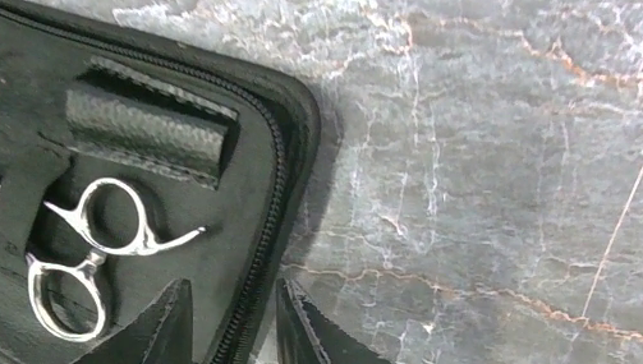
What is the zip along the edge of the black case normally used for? It is normally used to fasten the case closed and to open it.
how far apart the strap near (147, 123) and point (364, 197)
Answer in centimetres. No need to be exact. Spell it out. Seven centimetres
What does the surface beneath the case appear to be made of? Grey veined stone or a stone-effect material
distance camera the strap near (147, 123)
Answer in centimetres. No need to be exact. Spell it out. Sixteen centimetres
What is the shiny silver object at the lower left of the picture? A pair of scissors
